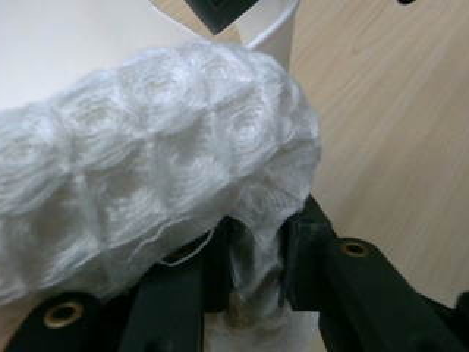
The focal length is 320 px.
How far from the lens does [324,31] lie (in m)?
0.30

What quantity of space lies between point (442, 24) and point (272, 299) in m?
0.32

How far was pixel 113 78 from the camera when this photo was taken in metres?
0.06

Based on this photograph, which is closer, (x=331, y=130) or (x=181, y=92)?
(x=181, y=92)

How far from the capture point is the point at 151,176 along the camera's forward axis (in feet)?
0.20

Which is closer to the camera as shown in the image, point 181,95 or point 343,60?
point 181,95

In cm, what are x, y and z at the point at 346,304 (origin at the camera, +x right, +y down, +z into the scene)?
(2.1, 2.4, 6.1)

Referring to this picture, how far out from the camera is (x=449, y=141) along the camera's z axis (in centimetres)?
23.6

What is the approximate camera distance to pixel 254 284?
0.268 ft

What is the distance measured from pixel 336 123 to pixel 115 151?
22.4cm

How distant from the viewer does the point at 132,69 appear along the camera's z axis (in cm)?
6.5

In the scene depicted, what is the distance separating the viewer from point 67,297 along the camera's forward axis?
2.32 inches

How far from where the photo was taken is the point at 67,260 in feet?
0.19

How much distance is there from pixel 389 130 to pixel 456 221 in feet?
0.26

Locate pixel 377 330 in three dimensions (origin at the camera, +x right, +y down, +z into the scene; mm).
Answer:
(22, 24, 50)

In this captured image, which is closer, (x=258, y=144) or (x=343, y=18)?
(x=258, y=144)

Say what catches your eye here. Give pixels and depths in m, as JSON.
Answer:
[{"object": "white waffle-weave cloth", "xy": [110, 182], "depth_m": 0.059}]
